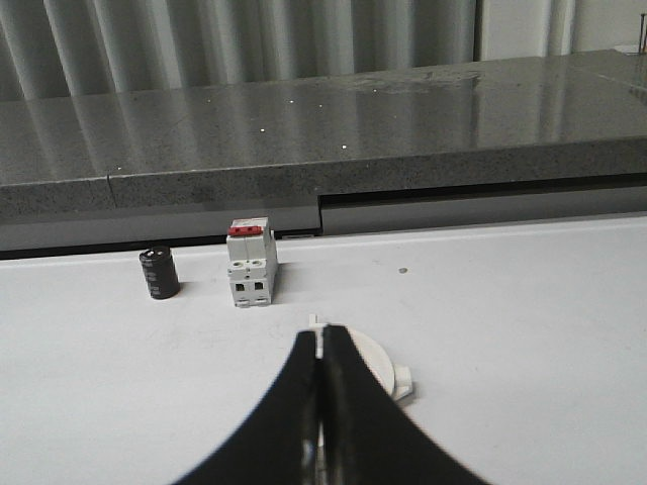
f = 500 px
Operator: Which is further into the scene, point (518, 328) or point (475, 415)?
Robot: point (518, 328)
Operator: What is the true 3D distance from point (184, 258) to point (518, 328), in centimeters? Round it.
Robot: 36
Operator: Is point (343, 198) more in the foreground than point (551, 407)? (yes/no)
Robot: no
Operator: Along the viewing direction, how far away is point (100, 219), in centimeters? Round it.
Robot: 59
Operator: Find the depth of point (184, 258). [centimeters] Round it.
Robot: 58
